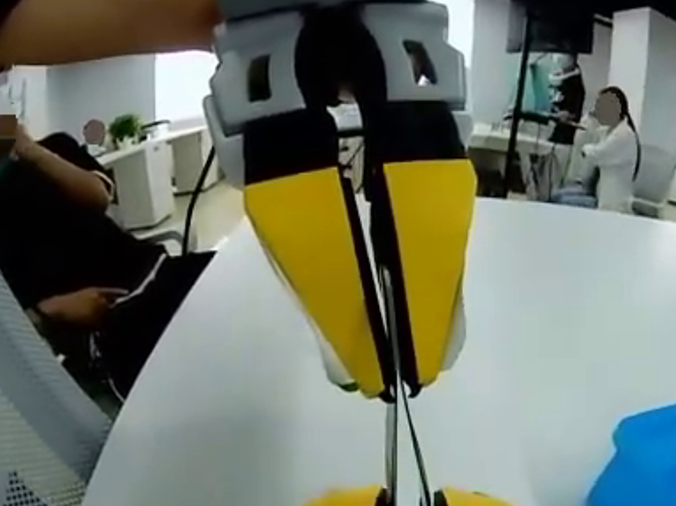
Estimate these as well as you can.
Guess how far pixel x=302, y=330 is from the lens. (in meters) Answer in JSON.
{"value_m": 0.27}
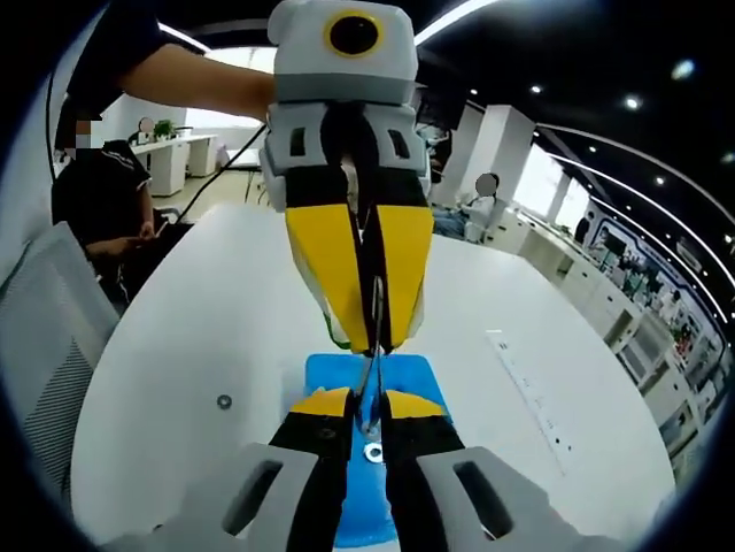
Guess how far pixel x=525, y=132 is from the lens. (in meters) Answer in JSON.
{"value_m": 3.00}
